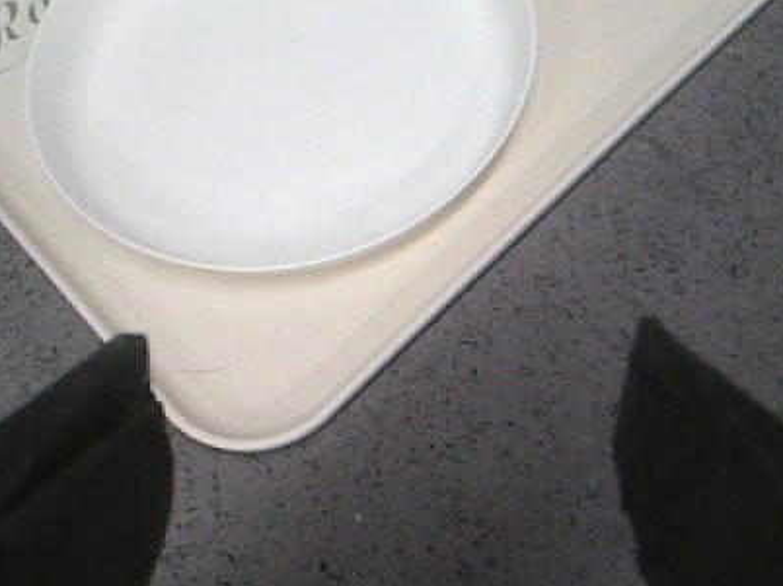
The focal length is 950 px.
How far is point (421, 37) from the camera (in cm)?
36.5
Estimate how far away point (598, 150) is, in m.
0.325
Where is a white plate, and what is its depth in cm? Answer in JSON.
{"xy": [275, 73], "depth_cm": 36.3}
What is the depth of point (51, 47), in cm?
36.4
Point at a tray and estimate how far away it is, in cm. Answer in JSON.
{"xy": [258, 355], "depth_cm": 30.5}
